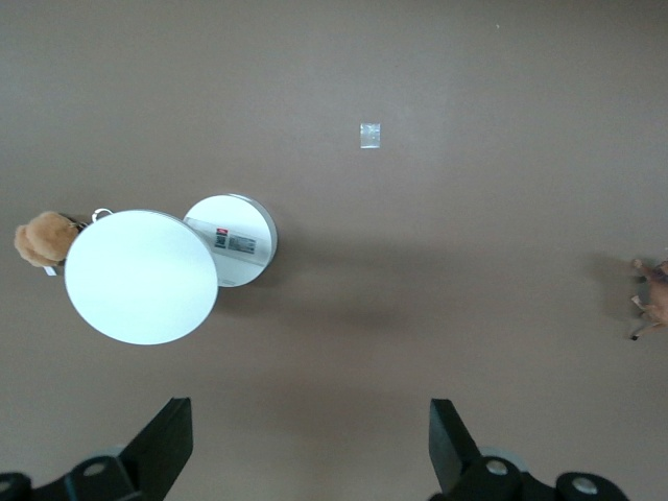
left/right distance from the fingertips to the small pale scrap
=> 5.0 cm to the right
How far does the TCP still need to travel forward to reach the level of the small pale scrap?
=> 35.9 cm
